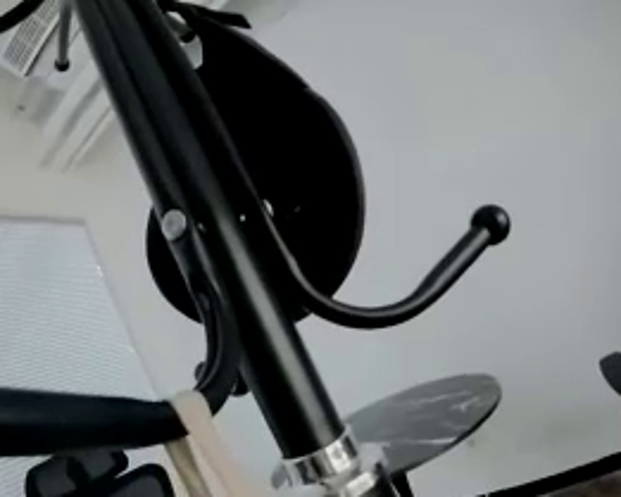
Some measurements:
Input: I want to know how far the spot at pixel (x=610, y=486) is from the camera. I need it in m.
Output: 1.02 metres.
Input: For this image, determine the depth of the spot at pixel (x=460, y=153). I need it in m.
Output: 1.49 metres.
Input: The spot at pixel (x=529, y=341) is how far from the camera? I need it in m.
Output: 1.28 metres.
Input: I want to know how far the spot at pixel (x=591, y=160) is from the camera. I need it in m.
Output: 1.27 metres.
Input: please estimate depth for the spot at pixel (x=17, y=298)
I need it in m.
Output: 1.40 metres.
